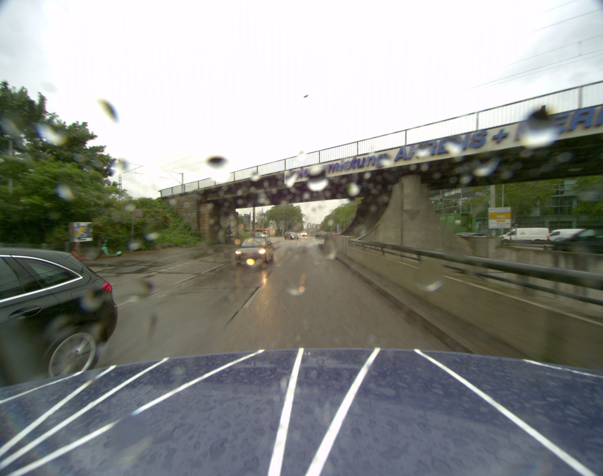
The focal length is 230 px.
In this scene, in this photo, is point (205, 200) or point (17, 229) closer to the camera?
point (17, 229)

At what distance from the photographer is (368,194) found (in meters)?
21.0

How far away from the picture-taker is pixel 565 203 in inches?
2021

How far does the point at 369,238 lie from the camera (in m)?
13.4

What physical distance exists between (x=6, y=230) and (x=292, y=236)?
39701mm

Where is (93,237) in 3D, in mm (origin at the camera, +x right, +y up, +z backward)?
(-12271, 17, -13306)

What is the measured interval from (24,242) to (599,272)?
26.7 meters

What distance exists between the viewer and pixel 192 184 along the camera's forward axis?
26321mm

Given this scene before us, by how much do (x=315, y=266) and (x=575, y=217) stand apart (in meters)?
56.7

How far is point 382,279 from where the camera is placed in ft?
21.8

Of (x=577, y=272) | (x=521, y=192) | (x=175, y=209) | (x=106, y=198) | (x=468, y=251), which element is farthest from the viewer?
(x=521, y=192)

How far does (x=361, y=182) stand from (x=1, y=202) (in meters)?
21.0

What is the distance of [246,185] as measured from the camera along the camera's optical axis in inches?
858

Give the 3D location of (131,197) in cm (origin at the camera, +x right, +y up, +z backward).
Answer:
(-1381, 328, -1826)

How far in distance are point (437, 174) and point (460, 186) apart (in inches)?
240

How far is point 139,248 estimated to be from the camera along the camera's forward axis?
16168mm

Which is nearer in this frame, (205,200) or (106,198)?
(106,198)

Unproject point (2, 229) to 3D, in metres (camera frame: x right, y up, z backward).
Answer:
(-16.68, 0.48, -12.56)

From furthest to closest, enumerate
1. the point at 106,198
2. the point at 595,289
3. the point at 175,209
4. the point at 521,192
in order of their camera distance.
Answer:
the point at 521,192, the point at 175,209, the point at 106,198, the point at 595,289

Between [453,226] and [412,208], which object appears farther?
[453,226]

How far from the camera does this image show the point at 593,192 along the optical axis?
37.0 m

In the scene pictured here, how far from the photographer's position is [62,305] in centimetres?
232

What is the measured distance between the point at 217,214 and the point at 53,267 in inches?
1012
